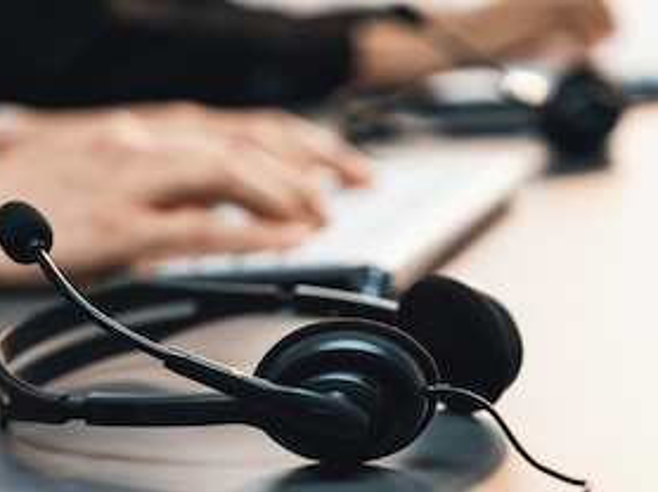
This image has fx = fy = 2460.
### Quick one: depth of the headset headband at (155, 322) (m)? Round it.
1.03 meters

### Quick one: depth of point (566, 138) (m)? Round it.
1.45 meters

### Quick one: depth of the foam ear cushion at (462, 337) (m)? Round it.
0.88 meters

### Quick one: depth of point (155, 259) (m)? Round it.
1.13 meters

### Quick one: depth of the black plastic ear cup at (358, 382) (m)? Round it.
0.83 meters

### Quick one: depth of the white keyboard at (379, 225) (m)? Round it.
1.15 meters

